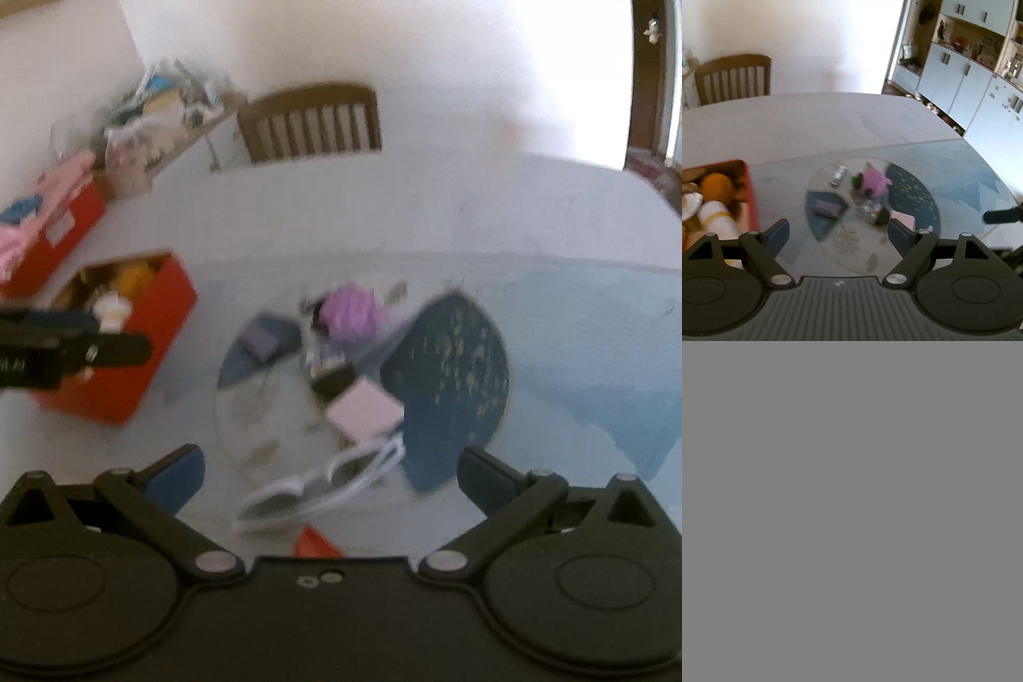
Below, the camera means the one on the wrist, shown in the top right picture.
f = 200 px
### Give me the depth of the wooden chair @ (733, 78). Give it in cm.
around 89.0 cm

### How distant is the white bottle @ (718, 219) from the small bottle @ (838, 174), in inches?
around 8.6 in

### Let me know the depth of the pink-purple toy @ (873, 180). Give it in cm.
around 31.0 cm

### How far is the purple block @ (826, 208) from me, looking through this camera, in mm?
around 293 mm

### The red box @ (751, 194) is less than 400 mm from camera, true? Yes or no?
yes

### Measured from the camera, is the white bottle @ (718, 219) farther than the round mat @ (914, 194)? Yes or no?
no

